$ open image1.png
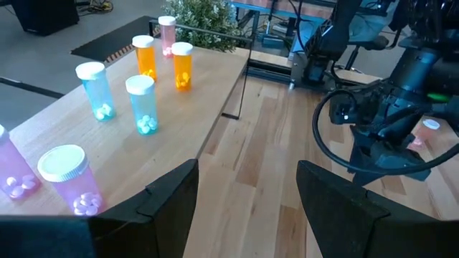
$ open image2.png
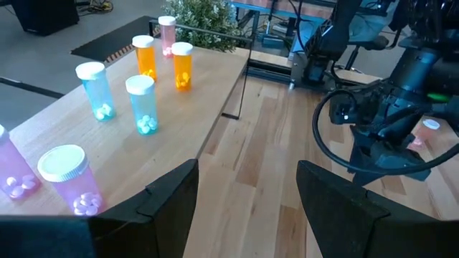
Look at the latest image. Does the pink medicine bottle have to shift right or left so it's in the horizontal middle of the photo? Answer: Right.
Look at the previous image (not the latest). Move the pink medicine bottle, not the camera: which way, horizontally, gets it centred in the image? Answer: Right.
